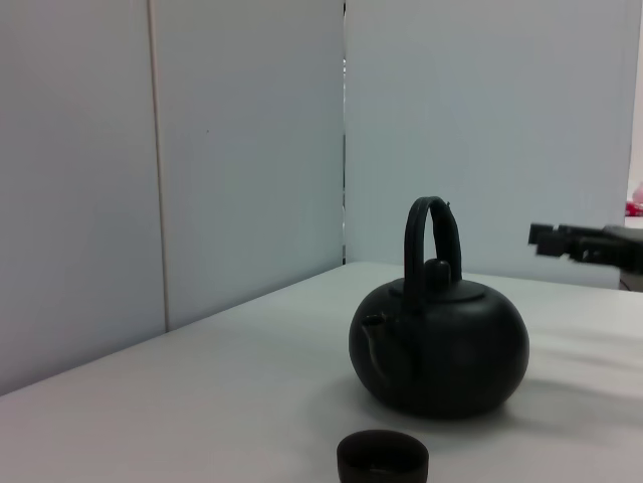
> Is it the spot at pixel [428, 104] or the spot at pixel [47, 291] that's farther from the camera?
the spot at pixel [428, 104]
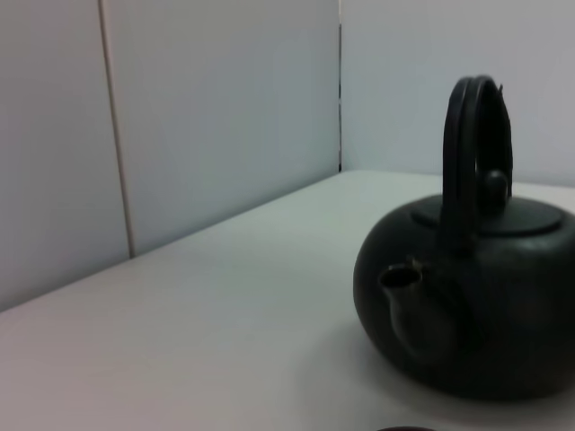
> Is it the spot at pixel [124, 81] or the spot at pixel [377, 186] that's farther from the camera?
the spot at pixel [377, 186]
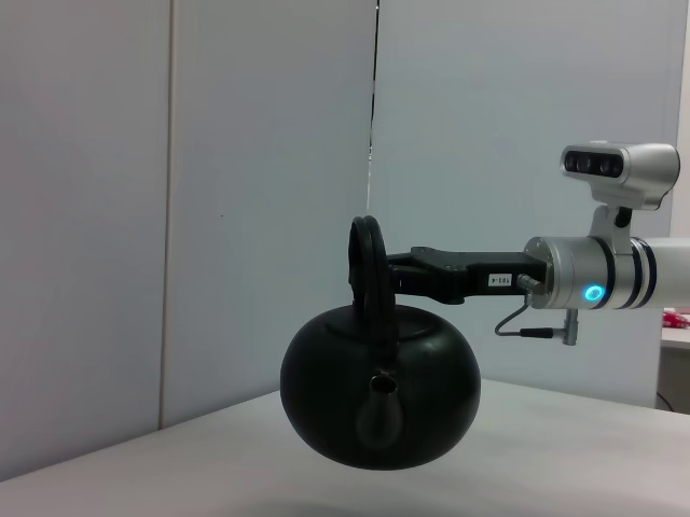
> Is it the spot at pixel [21, 221] or the spot at pixel [167, 285] that's farther from the camera?
the spot at pixel [167, 285]
